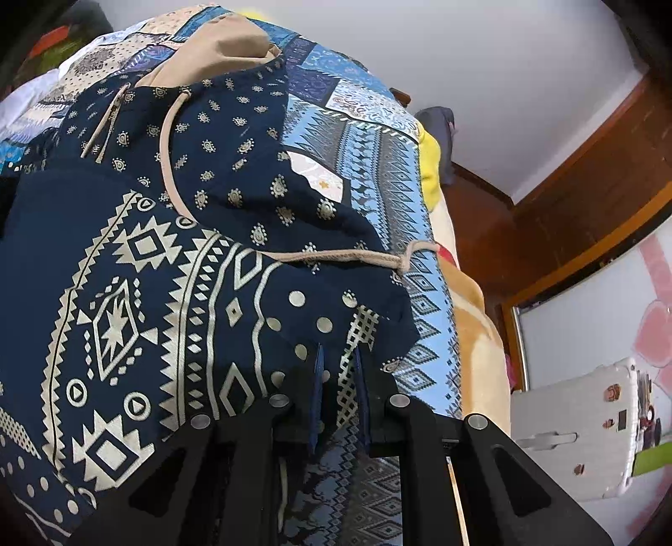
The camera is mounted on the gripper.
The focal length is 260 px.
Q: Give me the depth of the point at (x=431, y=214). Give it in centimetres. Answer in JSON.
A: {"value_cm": 30.6}
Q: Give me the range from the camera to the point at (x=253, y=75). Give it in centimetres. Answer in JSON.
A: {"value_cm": 17.7}
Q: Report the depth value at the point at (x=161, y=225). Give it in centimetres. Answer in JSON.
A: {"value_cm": 10.8}
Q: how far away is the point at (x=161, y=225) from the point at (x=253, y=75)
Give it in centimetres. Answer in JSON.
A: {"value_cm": 18.1}
